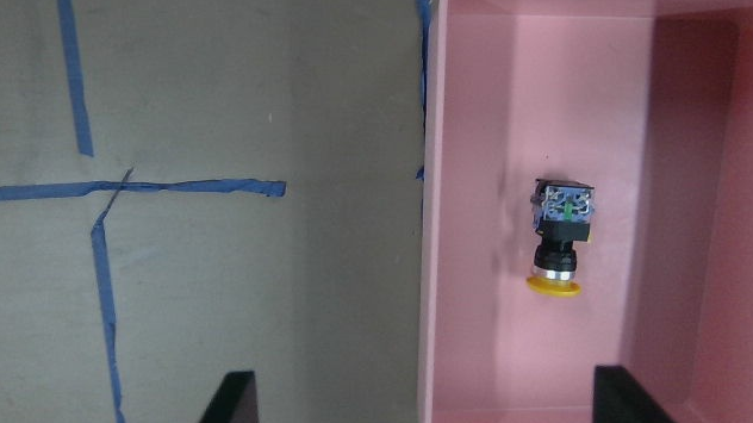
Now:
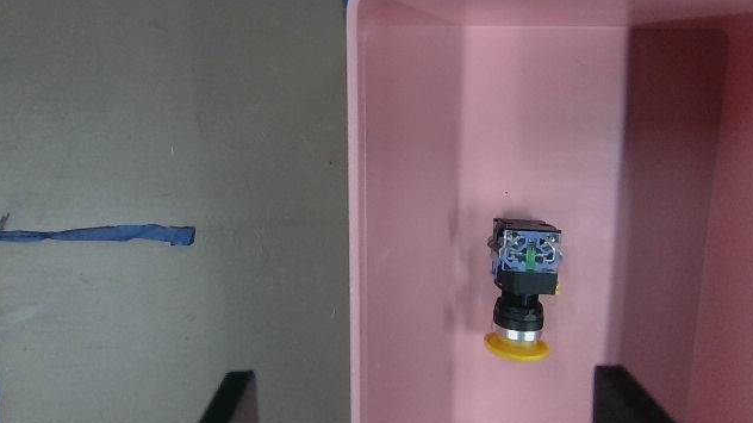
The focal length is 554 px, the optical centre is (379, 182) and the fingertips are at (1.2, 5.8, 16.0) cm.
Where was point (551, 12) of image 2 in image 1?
[592, 4]
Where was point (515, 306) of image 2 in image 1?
[553, 251]
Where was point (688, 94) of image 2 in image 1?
[702, 77]
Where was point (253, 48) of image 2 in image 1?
[340, 31]
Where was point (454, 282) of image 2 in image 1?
[500, 234]
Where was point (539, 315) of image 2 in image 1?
[573, 259]
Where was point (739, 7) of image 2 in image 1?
[747, 2]
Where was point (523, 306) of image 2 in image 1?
[560, 251]
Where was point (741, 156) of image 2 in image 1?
[747, 130]
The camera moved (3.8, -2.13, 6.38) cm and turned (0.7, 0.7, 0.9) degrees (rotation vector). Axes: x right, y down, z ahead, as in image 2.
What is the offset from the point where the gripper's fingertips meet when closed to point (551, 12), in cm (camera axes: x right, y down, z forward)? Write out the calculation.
In image 1: (592, 4)
Lens distortion: small
With the camera's turn undone = (592, 4) rotated by (-0.7, -0.7, -0.9) degrees = (581, 9)
Parallax in x = 581 - 551 = 30 px
Pixels from centre = 581 - 379 = 202 px
Depth = (focal length × move right - pixels from centre × move ahead) / parallax = (554 × 3.8 - 202 × 6.38) / 30 = (2105.2 - 1288.76) / 30 = 816.44 / 30 = 27.2 cm
Right of the camera = (x - centre x) × depth / focal length = (551 - 379) × 27.2 / 554 = 8.4 cm
Down from the camera = (y - centre y) × depth / focal length = (12 - 182) × 27.2 / 554 = -8.3 cm
From the fingertips = (right, down, depth) - fingertips = (8.4, -8.3, 27.2) - (1.2, 5.8, 16.0) = (7.2, -14.1, 11.2) cm
If I closed now, would that point be between the fingertips? no
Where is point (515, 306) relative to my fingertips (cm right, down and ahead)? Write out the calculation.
In image 1: (553, 251)
Lens distortion: small
With the camera's turn undone = (553, 251) rotated by (-0.7, -0.7, -0.9) degrees = (547, 255)
Parallax in y = 255 - 306 = -51 px
Pixels from centre = 255 - 182 = 73 px
Depth = (focal length × move down - pixels from centre × move ahead) / parallax = (554 × (-2.13) - 73 × 6.38) / (-51) = (-1180.02 - 465.74) / (-51) = -1645.76 / (-51) = 32.3 cm
Right of the camera = (x - centre x) × depth / focal length = (515 - 379) × 32.3 / 554 = 7.9 cm
Down from the camera = (y - centre y) × depth / focal length = (306 - 182) × 32.3 / 554 = 7.2 cm
From the fingertips = (right, down, depth) - fingertips = (7.9, 7.2, 32.3) - (1.2, 5.8, 16.0) = (6.7, 1.4, 16.3) cm
If I closed now, would that point be between the fingertips? no
